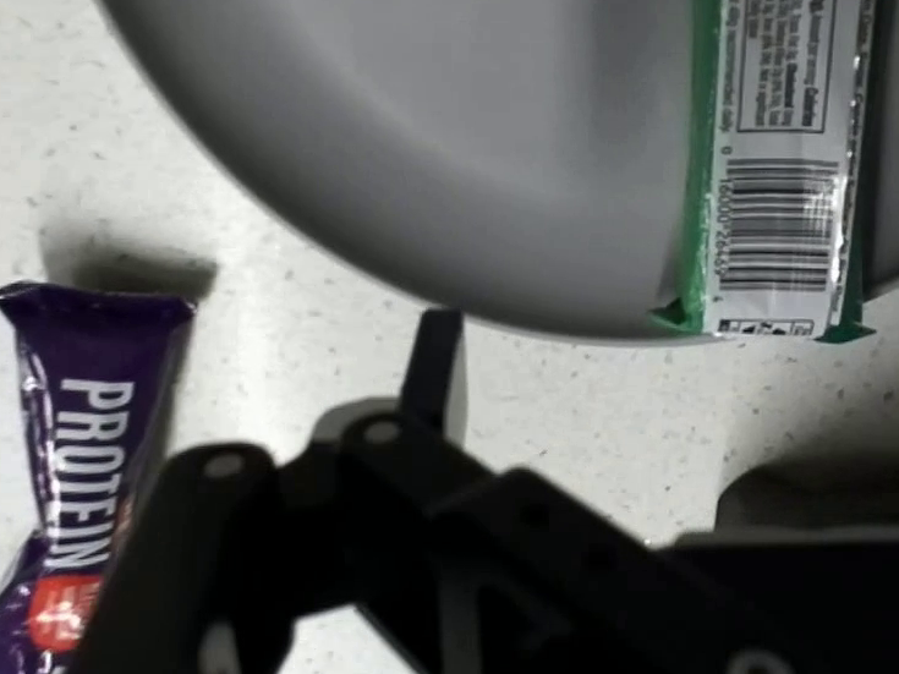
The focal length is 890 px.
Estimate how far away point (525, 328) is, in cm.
23.2
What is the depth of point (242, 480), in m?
0.103
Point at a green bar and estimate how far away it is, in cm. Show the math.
Location: (783, 89)
Edge pixels: (692, 71), (866, 77)
Size in pixels = √((866 − 692)² + (77 − 71)²) = 174 px
Physical size ≈ 3.8 cm
Distance = focal length × physical size ÷ size in pixels = 890 × 3.8 ÷ 174 = 19.4 cm
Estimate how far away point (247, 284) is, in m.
0.247
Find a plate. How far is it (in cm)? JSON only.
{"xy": [409, 29], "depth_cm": 21.8}
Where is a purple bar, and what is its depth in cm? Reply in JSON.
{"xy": [77, 470], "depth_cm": 23.7}
